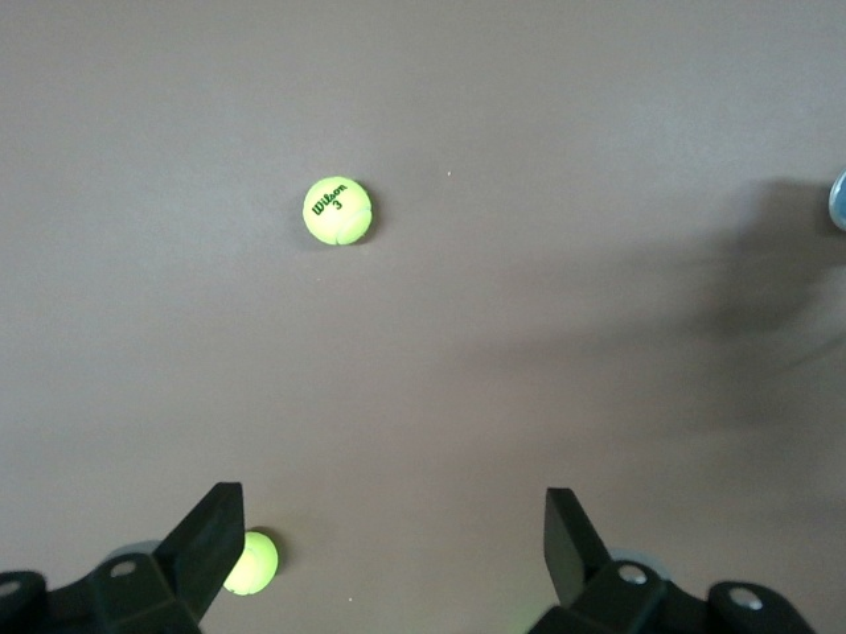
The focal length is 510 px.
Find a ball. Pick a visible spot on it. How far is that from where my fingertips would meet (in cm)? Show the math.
Where the fingertips would meet: at (395, 516), depth: about 16.4 cm
Ball: at (336, 208), depth: about 49.6 cm
Forward = object depth - fingertip depth = 49.6 - 16.4 = 33.2 cm
Right of the fingertips: about -7.7 cm
Down from the fingertips: about -17.3 cm
Total distance = sqrt(forward^2 + right^2 + down^2) = sqrt(33.2^2 + (-7.7)^2 + (-17.3)^2) = 38.2 cm
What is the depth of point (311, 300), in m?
0.573
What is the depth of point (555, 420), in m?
0.597
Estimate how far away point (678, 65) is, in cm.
52.8
